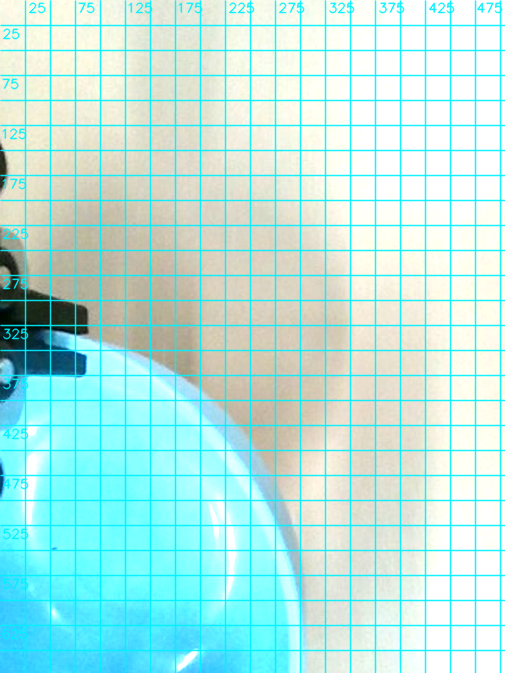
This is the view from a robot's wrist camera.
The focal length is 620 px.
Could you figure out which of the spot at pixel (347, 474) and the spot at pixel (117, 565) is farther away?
spot at pixel (347, 474)
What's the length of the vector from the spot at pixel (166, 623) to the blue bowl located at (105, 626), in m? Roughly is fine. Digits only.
0.02
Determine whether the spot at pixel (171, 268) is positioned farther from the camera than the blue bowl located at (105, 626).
Yes
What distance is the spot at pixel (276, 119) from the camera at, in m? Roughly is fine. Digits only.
0.23
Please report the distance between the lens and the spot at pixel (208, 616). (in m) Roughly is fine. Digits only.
0.18
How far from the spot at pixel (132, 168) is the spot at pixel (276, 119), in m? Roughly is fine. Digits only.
0.06
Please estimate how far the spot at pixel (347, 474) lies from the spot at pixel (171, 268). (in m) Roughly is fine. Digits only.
0.11
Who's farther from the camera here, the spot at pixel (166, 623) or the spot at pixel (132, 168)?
spot at pixel (132, 168)
